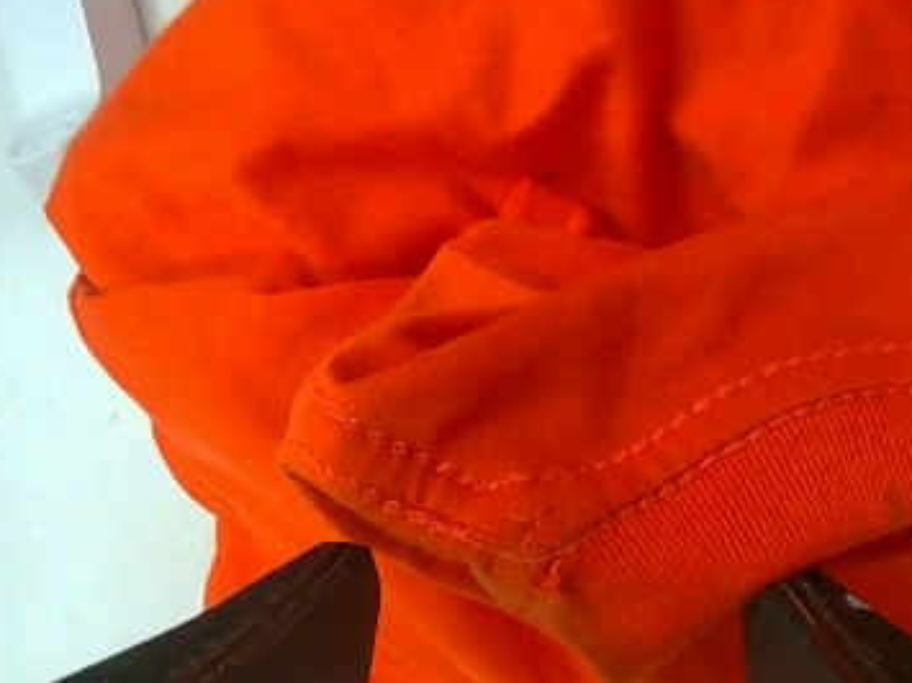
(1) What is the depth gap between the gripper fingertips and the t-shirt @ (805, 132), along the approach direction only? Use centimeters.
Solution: 6.2 cm.
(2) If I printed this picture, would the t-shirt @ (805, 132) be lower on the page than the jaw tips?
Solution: No.
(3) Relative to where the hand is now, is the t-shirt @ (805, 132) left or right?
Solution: Right.
